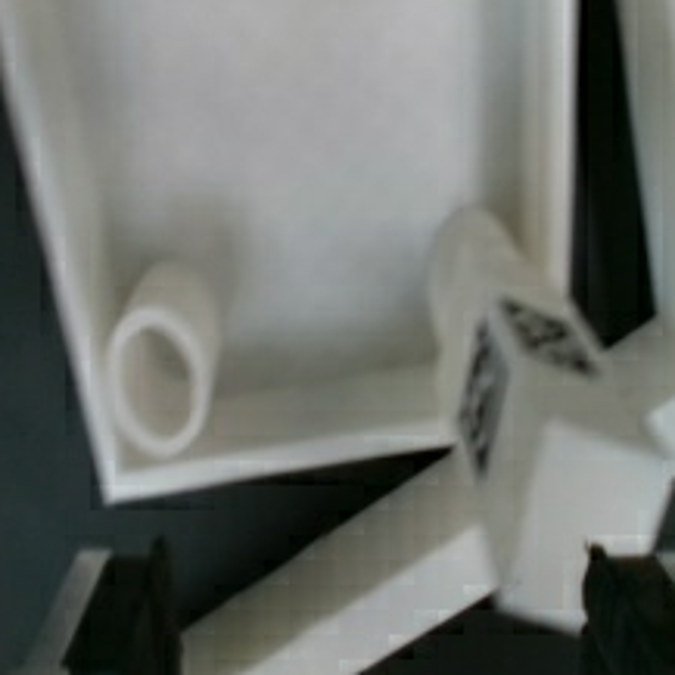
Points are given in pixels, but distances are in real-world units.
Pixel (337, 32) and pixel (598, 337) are 12.8 centimeters apart.
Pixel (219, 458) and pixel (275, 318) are 3.8 centimeters apart.
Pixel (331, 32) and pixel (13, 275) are 13.2 centimeters apart.
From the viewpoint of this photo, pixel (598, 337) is 20.3 centimeters away.
